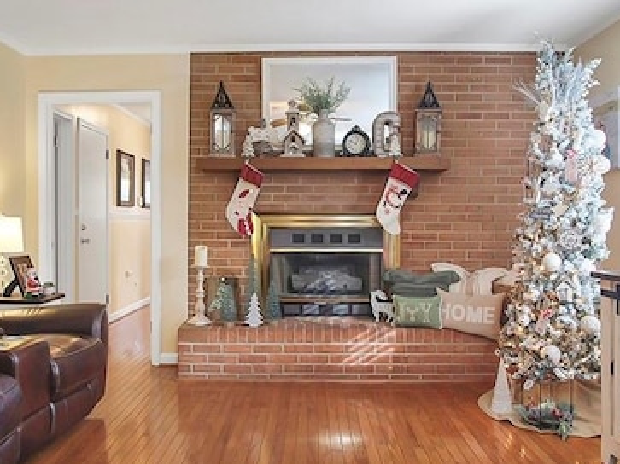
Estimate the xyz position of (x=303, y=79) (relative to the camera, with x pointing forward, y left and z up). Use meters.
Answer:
(4.62, 0.06, 1.24)

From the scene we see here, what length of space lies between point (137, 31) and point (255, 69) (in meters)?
0.92

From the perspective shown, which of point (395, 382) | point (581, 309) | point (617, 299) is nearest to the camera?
point (617, 299)

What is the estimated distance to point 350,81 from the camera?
4.63m

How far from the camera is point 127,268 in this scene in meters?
6.89

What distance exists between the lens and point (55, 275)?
4933 mm

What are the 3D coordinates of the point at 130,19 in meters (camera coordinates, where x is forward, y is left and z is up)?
(3.92, 1.24, 1.46)

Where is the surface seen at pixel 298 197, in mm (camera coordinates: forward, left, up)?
(4527, 97, 276)

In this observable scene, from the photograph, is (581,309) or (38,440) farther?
(581,309)

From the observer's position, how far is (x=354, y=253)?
458 centimetres

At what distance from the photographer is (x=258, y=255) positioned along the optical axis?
4.54 meters

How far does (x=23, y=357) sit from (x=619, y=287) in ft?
8.66

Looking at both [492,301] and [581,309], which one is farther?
[492,301]

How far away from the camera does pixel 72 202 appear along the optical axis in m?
5.38

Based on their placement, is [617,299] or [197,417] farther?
[197,417]

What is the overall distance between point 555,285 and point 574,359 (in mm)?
421

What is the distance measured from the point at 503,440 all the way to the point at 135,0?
3366 millimetres

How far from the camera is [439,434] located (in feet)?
9.74

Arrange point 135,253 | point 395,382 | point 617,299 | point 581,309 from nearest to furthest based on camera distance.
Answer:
1. point 617,299
2. point 581,309
3. point 395,382
4. point 135,253

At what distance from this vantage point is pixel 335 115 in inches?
184

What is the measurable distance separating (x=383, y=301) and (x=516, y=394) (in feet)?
3.95

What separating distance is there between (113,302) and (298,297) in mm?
2860

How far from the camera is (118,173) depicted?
6596mm
